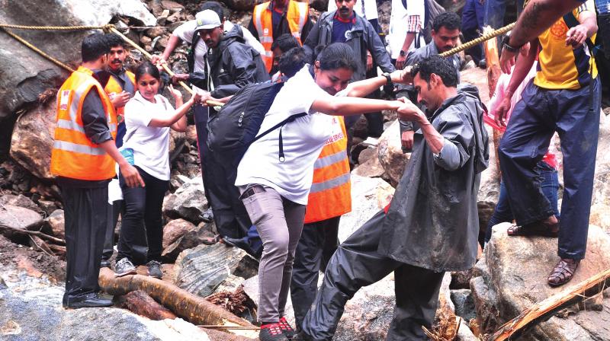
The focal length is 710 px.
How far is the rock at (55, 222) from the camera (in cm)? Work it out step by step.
Endpoints: (58, 209), (58, 238)
Physical size ~ 33.8 cm
Size in the image = 238 - 209 = 29 px
Distance = focal length * physical size / size in the image = 710 * 33.8 / 29 = 827.5 cm
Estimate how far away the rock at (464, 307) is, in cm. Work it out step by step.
Endpoints: (458, 289), (468, 321)
Physical size ~ 29.1 cm
Size in the image = sqrt((468 - 458)**2 + (321 - 289)**2) = 34 px
Distance = focal length * physical size / size in the image = 710 * 29.1 / 34 = 607.7 cm
